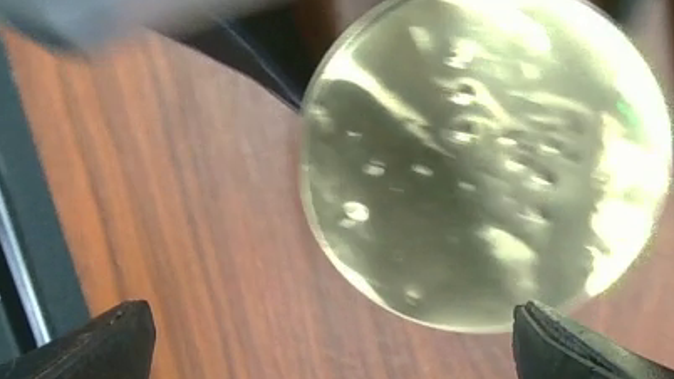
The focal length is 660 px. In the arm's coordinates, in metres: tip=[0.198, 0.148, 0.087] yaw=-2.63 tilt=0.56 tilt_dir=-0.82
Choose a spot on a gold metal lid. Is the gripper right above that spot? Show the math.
Gold metal lid: pixel (487, 156)
Where the gripper would land: (337, 290)
Error right in the image ≈ 0.033 m
Error up in the image ≈ 0.035 m
Image right, in the arm's axes = (cos(yaw), sin(yaw)) = (cos(-2.63), sin(-2.63)) = (-0.872, -0.490)
Image up, in the arm's axes = (-sin(yaw), cos(yaw)) = (0.490, -0.872)
Move = error right × image right + error up × image up = 0.033 × (-0.872, -0.490) + 0.035 × (0.490, -0.872) = (-0.012, -0.047) m
Target = tip + move = (0.198, 0.148) + (-0.012, -0.047) = (0.186, 0.101) m
Length of the move = √((-0.012)² + (-0.047)²) = 0.049 m
Lined up (within 0.02 m)? 0.049 ≥ 0.02, so no
